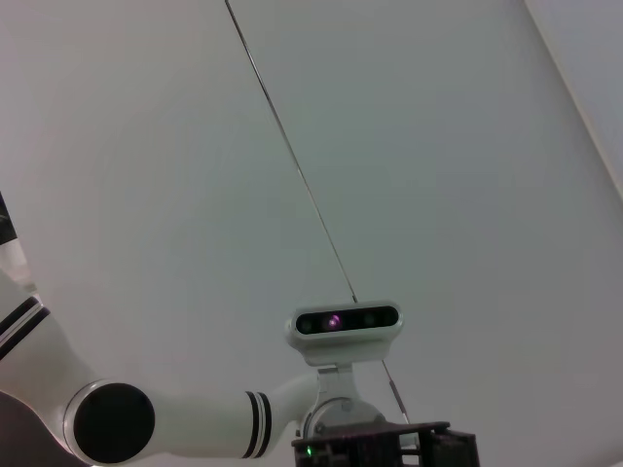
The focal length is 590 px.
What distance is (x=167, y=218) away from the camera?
0.812 m

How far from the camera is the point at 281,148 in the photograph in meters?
0.810

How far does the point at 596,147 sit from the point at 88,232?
2.273 feet

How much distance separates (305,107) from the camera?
2.659ft

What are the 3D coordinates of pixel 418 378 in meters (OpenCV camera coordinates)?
(0.134, 0.193, 0.792)

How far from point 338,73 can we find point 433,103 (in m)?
0.136

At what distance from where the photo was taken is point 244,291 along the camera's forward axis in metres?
0.805

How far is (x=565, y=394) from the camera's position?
0.783 metres

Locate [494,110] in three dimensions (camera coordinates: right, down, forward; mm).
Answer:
(237, -169, 801)

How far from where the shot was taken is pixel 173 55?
821 millimetres

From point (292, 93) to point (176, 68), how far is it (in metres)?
0.164

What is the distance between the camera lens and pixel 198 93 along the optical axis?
2.681ft

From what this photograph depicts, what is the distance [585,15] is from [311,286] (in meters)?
0.489

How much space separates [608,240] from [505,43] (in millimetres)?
298

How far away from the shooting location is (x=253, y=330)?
80.3cm

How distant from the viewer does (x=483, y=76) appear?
0.804 meters

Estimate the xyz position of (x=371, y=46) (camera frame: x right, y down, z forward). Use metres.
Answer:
(0.073, -0.259, 0.810)

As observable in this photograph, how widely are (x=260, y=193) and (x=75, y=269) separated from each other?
272 mm
